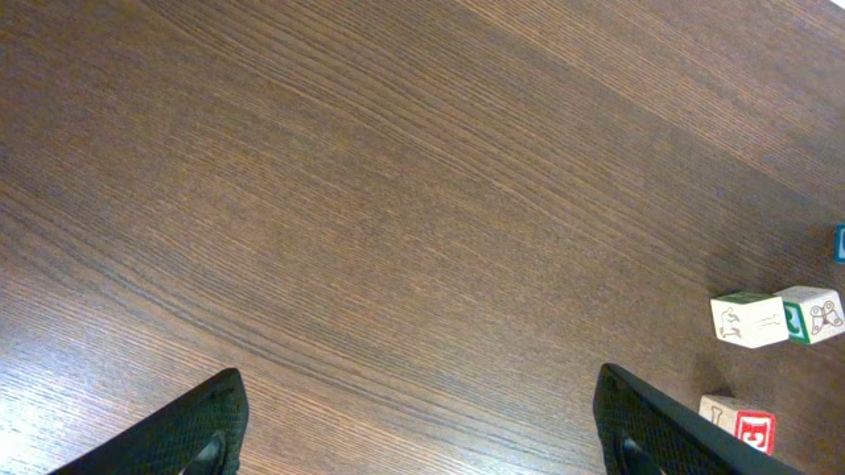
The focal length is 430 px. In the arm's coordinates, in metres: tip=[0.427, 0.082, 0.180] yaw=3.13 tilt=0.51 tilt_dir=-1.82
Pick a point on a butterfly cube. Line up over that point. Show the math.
Butterfly cube: at (811, 302)
Going straight down, the gripper lands at: (384, 298)
Error right in the picture ≈ 0.292 m
Error up in the picture ≈ -0.003 m
Picture right, in the arm's axes = (cos(yaw), sin(yaw)) = (cos(3.13), sin(3.13)) = (-1.000, 0.012)
Picture up, in the arm's axes = (-sin(yaw), cos(yaw)) = (-0.012, -1.000)
Move = error right * picture right + error up * picture up = 0.292 * (-1.000, 0.012) + (-0.003) * (-0.012, -1.000) = (-0.292, 0.007) m
Target = tip + move = (0.427, 0.082) + (-0.292, 0.007) = (0.135, 0.089) m
Length of the move = sqrt((-0.292)^2 + 0.007^2) = 0.292 m
Lined up before the move (within 0.02 m)? 0.292 >= 0.02, so no
